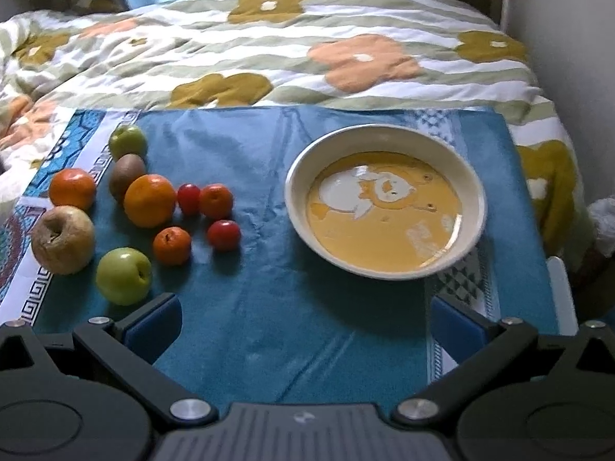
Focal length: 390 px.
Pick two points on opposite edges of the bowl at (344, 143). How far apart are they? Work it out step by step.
Actual size ≈ 20.2 cm
Edges: (284, 189), (485, 214)
Size in pixels = √((485 - 284)² + (214 - 189)²) = 203 px
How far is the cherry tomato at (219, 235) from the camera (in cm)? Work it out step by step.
Actual size ≈ 3.4 cm
Edges: (207, 235), (241, 235)
Size in pixels = 241 - 207 = 34 px
Distance = focal length · actual size / size in pixels = 390 · 3.4 / 34 = 39.0 cm
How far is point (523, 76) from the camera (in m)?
0.830
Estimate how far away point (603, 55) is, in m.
0.726
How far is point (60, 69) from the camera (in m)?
1.049
